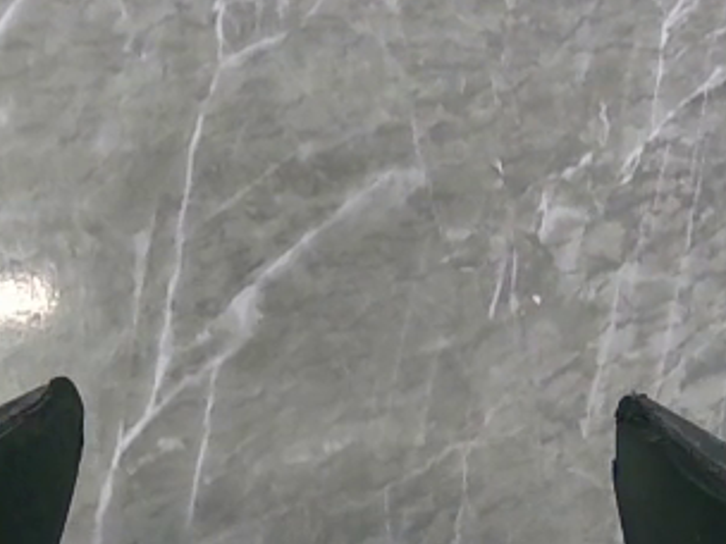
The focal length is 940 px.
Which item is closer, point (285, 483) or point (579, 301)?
point (285, 483)

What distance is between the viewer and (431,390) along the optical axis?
366 mm

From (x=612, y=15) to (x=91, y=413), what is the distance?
27.7cm

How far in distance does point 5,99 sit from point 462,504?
22.7cm

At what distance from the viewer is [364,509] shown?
0.351m

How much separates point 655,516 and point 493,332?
9.93 inches

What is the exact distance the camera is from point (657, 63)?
41.9 centimetres

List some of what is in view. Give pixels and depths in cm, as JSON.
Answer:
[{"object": "tabletop", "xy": [385, 153], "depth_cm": 37.4}]

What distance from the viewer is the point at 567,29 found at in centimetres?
40.7

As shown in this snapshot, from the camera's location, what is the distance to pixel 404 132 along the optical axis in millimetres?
378

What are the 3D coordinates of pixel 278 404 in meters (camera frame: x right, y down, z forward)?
(-0.031, 0.049, 0.348)

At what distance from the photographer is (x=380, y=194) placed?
0.371 meters

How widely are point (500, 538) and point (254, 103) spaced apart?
0.195 m

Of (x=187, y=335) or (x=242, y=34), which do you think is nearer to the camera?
(x=187, y=335)

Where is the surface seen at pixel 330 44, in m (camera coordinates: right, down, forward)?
(-0.013, -0.090, 0.374)

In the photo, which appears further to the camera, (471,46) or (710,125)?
(710,125)

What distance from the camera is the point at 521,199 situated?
389 millimetres

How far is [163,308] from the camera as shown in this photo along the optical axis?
0.341 meters
